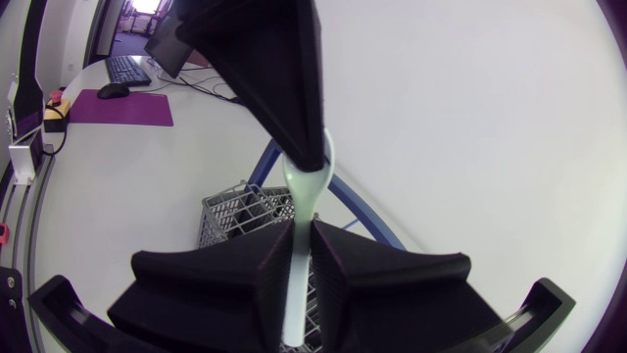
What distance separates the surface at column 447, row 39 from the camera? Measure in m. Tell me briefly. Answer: Approximately 0.529 metres.
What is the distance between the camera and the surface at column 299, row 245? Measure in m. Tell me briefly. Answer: Depth: 0.105 metres.
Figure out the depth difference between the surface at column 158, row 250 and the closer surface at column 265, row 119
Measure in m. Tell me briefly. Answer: Depth difference is 0.175 metres.
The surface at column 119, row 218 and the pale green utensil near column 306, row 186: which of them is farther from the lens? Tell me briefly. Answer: the surface at column 119, row 218
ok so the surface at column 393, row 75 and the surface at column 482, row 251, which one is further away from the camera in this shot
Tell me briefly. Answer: Looks like the surface at column 393, row 75.
